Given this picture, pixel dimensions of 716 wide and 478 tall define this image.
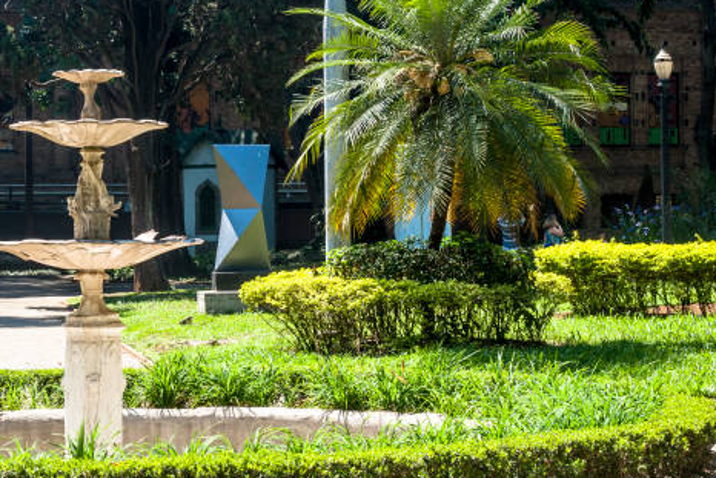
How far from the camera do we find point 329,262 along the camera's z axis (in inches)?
612

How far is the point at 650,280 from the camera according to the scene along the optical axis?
17491 mm

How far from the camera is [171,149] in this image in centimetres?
3771

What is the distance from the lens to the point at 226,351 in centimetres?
1374

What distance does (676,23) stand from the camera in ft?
144

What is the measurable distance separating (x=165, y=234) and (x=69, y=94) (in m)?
8.81

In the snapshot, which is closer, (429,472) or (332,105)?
(429,472)

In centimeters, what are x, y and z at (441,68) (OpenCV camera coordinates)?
(103, -209, 1498)

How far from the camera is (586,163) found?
42295mm

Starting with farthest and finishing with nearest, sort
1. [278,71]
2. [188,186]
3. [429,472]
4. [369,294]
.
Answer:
[188,186] → [278,71] → [369,294] → [429,472]

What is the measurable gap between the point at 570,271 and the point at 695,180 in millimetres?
16518

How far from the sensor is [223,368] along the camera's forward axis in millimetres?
10142

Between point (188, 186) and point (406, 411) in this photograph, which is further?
point (188, 186)

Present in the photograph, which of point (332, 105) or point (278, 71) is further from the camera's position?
point (278, 71)

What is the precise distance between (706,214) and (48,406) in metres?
21.4

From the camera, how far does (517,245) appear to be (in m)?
21.6

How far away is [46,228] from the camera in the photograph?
1801 inches

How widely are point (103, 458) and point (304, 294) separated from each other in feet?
23.5

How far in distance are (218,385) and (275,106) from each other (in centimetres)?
2142

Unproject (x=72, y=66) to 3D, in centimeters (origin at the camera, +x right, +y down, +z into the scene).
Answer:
(-753, -455, 3199)

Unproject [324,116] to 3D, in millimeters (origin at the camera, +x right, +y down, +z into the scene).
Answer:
(-422, -1571, 15564)

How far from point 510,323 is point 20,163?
122ft

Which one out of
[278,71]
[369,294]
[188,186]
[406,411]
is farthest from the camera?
[188,186]
